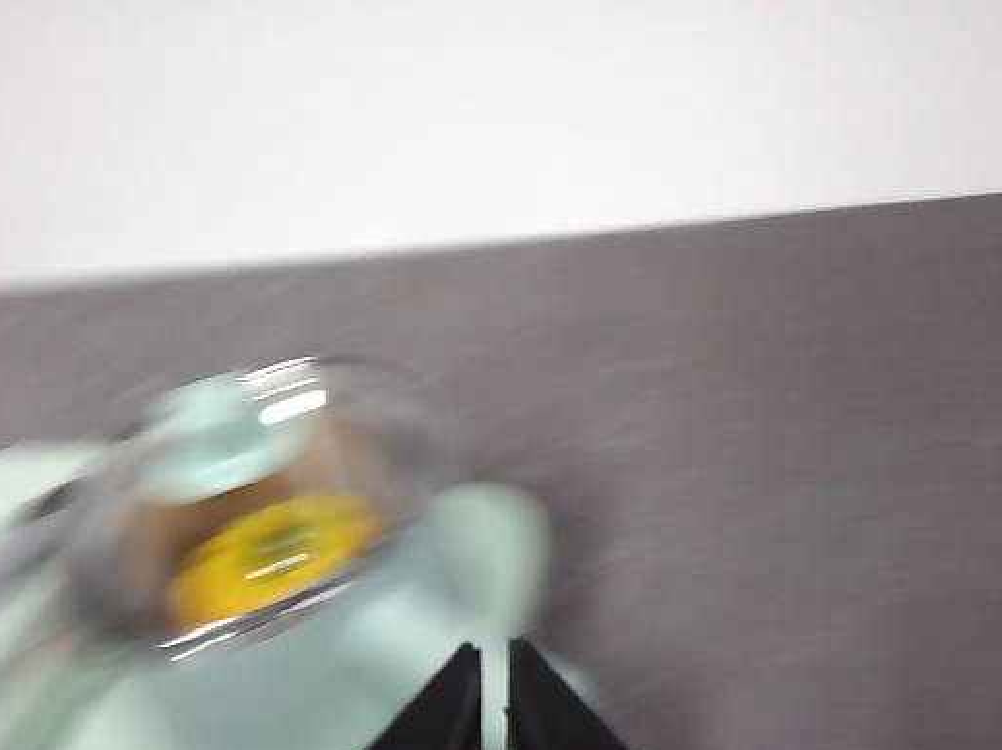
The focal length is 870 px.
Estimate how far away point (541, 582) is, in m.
0.468
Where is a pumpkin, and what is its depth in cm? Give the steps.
Location: (266, 553)
Endpoints: (171, 594), (369, 515)
Size in pixels = sqrt((369 - 171)^2 + (594 - 515)^2) = 213 px
Real size ≈ 9.3 cm
Distance from the camera = focal length * real size / size in pixels = 870 * 9.3 / 213 = 38.0 cm
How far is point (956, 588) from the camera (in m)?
0.412
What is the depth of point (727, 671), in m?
0.404
